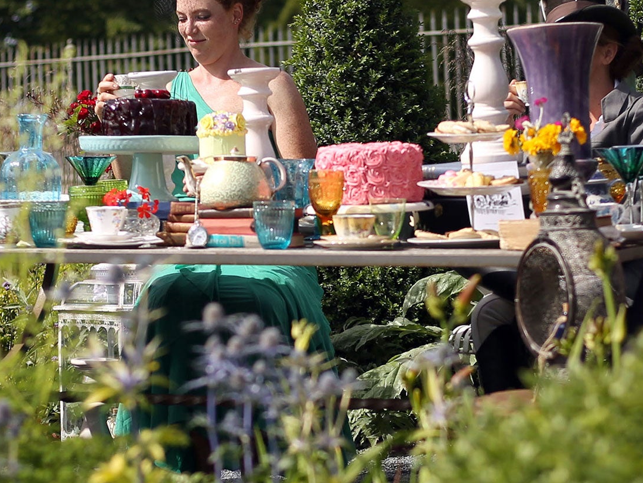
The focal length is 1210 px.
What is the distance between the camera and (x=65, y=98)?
4813 millimetres

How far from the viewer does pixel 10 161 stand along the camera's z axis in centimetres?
329

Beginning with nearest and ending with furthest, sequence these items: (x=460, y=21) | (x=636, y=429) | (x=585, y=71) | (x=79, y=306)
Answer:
(x=636, y=429) → (x=585, y=71) → (x=79, y=306) → (x=460, y=21)

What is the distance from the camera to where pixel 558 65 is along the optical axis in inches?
114

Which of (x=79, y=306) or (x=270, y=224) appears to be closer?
(x=270, y=224)

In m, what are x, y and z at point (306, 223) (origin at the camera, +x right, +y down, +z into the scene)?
(-0.04, -0.05, 3.11)

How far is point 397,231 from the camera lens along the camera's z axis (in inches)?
116

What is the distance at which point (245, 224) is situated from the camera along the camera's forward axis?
312 cm

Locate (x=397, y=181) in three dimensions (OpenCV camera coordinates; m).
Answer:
(0.19, -0.15, 3.04)

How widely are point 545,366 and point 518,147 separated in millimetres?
579

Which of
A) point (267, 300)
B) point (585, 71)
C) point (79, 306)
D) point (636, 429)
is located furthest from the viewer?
point (79, 306)

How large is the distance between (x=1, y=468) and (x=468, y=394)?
81 cm

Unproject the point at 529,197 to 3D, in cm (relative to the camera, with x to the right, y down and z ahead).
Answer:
(52, -11, 303)

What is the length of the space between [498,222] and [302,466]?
0.95 m

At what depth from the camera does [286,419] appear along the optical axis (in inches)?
80.2

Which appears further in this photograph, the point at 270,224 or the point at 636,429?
the point at 270,224

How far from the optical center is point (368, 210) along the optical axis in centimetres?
291

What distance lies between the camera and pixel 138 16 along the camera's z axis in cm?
3612

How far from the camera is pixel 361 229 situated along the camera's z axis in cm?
293

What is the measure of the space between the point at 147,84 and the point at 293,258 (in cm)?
97

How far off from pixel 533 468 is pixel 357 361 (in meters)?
4.63

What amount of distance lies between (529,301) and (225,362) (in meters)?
0.91

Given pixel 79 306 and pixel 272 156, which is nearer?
pixel 272 156
